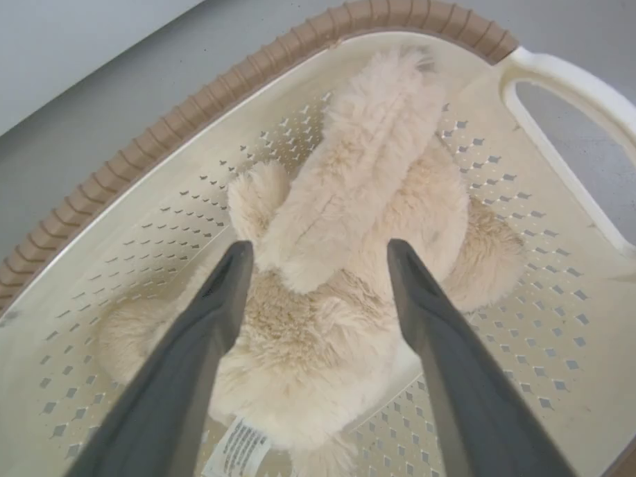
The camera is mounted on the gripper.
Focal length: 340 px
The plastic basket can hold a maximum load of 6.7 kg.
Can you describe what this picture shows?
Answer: Two dark gripper fingers reach over a fluffy cream-coloured plush toy lying in a pale plastic basket with a brown trim along part of its rim.
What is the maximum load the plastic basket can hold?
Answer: The plastic basket can hold a maximum load of 6.7 kg.
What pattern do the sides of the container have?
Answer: Rows of small holes
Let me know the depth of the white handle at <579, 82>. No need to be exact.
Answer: 12 cm
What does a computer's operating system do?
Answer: It manages the computer's hardware and lets other programs run on it.
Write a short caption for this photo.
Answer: Gripper above a fluffy toy
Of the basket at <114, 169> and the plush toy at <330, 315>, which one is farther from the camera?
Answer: the plush toy
